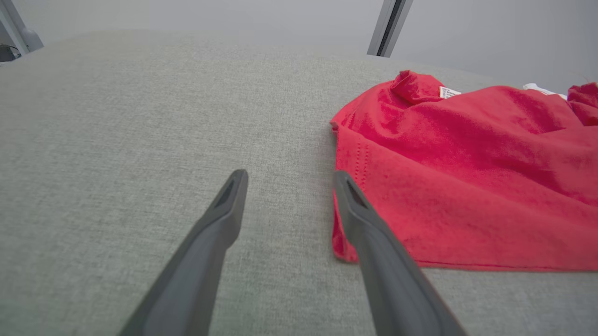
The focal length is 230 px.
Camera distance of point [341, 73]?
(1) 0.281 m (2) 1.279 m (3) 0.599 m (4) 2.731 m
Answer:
(1)
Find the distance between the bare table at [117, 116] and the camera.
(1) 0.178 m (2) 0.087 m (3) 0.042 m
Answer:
(1)
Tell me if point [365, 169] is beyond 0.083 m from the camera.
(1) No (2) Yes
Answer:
(2)
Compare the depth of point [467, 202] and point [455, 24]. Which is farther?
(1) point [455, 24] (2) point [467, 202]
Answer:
(1)
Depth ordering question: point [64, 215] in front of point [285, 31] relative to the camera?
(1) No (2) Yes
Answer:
(2)
